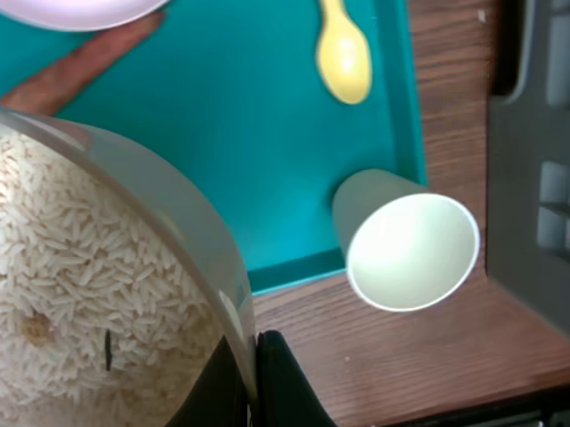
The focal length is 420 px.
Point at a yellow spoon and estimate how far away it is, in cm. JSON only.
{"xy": [345, 59], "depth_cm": 26.9}
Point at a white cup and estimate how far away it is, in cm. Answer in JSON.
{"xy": [407, 230], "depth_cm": 25.1}
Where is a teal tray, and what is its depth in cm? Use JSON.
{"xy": [217, 96], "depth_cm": 28.3}
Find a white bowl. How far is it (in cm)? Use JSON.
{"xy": [57, 0], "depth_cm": 25.0}
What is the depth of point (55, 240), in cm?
10.8
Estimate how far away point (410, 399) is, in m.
0.400
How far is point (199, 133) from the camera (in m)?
0.292
